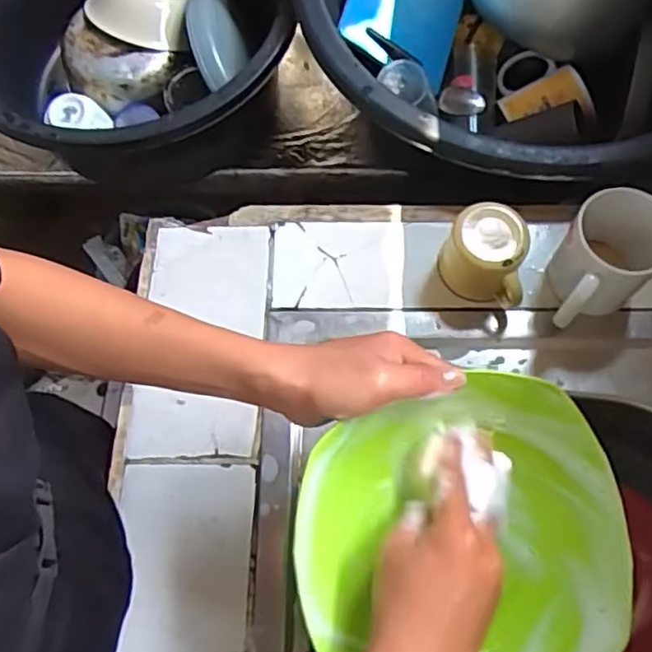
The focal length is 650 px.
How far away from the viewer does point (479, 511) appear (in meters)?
0.401

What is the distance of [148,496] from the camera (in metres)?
0.579

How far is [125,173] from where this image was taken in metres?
0.851

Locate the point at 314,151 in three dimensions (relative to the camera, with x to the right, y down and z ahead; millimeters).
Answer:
(-16, -240, 879)

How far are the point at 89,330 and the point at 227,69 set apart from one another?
1.636ft

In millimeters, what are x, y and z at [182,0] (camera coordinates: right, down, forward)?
(-194, -440, 852)

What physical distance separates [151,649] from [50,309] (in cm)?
29.5

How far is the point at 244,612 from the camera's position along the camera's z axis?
53.5 centimetres

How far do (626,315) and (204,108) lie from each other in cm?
47.3

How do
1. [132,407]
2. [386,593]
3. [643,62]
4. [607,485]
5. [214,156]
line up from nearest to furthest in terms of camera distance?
[386,593] < [607,485] < [132,407] < [643,62] < [214,156]

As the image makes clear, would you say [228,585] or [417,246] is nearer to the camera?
[228,585]

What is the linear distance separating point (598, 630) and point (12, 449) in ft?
1.223

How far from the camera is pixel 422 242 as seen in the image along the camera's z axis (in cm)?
63.6

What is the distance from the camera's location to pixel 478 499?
0.410 meters

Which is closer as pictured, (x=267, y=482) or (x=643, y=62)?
(x=267, y=482)

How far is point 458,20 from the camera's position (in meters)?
0.832

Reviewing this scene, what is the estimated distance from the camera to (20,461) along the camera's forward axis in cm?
34.7

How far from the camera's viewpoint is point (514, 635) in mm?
443

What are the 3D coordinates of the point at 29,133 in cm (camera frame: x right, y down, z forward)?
(-31.6, -20.5, 68.6)

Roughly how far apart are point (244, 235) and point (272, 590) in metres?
0.324

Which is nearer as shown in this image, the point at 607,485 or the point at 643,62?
the point at 607,485

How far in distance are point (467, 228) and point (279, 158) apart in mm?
393

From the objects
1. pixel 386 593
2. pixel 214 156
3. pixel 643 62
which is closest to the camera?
pixel 386 593
